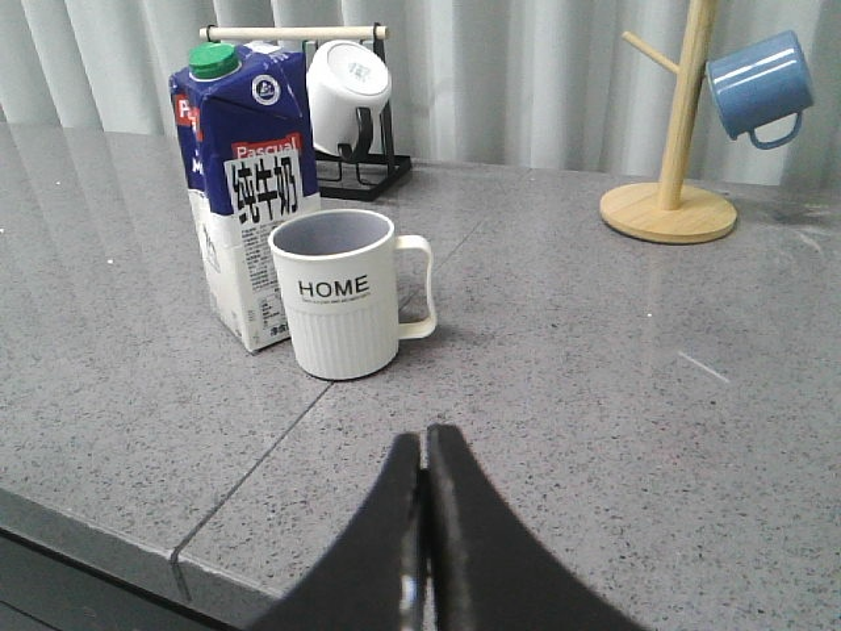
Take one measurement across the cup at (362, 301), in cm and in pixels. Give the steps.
Real size ≈ 11.5 cm
Edge pixels: (342, 209), (377, 369)
Size in the image = √((377 − 342)² + (369 − 209)²) = 164 px
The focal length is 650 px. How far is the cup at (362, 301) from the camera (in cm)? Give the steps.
Depth = focal length × real size ÷ size in the image = 650 × 11.5 ÷ 164 = 45.6 cm
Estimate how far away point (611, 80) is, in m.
0.771
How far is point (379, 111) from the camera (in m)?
0.682
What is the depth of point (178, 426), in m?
0.416
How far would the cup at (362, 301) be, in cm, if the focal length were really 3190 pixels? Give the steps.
Depth = focal length × real size ÷ size in the image = 3190 × 11.5 ÷ 164 = 223.7 cm
